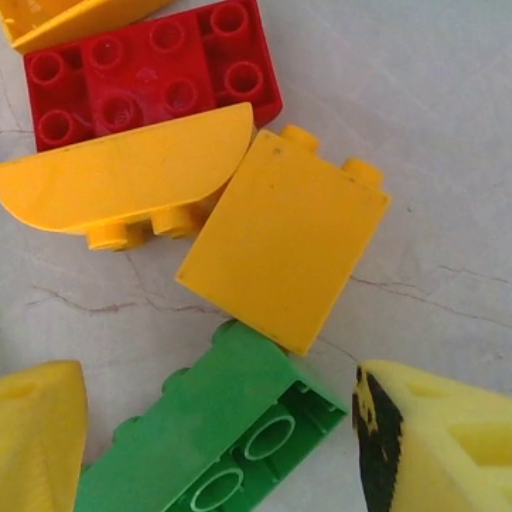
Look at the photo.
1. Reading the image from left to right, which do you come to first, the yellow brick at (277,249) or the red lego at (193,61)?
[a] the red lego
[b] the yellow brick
[a] the red lego
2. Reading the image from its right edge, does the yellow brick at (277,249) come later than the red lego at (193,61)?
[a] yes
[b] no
[b] no
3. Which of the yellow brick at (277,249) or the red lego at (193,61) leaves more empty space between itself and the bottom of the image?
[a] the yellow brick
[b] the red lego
[b] the red lego
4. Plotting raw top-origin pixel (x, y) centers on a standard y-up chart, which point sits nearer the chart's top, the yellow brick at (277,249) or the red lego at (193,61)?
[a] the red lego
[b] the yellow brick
[b] the yellow brick
